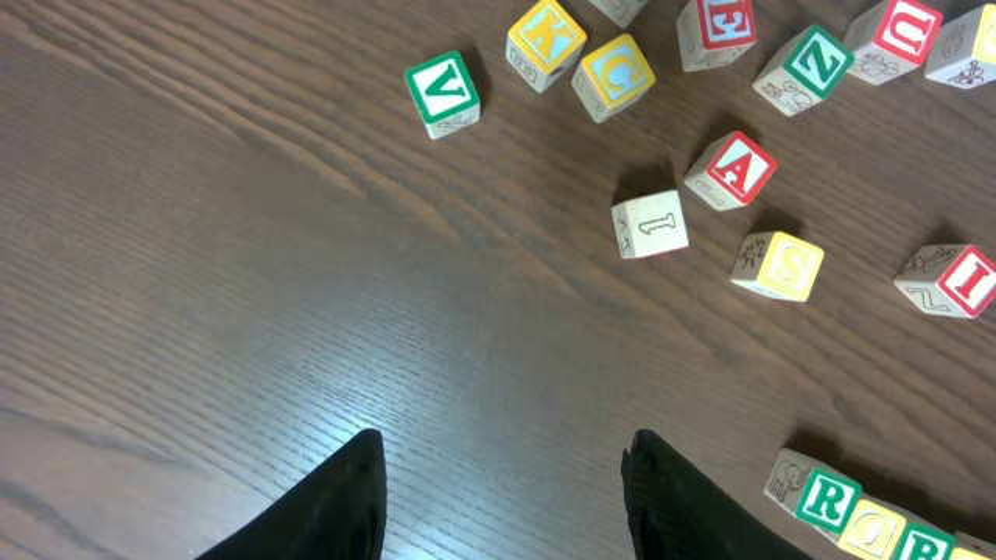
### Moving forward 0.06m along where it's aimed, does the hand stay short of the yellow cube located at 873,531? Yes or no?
yes

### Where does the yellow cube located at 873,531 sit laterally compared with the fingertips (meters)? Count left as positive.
-0.202

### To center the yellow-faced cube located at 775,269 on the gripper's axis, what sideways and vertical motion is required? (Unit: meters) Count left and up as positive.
[-0.144, -0.039]

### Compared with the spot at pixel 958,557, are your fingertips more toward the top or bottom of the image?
top

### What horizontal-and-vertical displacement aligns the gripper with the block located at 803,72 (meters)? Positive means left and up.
[-0.158, 0.055]

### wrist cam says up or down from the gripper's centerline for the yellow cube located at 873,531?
down

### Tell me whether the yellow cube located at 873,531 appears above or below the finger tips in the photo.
below

